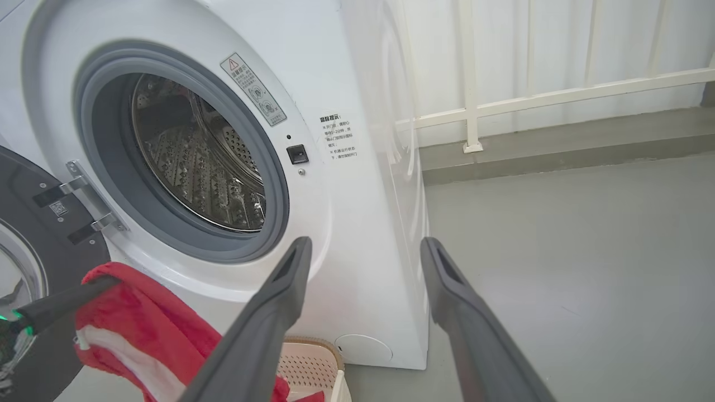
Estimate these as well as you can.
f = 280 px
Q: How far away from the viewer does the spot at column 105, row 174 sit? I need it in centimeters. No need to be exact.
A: roughly 42 cm
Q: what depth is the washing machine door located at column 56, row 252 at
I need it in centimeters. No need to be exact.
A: roughly 40 cm
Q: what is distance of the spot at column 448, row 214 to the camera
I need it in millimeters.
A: roughly 899 mm
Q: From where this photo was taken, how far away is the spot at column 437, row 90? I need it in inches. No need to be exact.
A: roughly 41 in
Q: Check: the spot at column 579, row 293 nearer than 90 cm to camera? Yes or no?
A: yes
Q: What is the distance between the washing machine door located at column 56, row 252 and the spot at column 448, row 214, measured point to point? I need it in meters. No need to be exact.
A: roughly 0.91 m
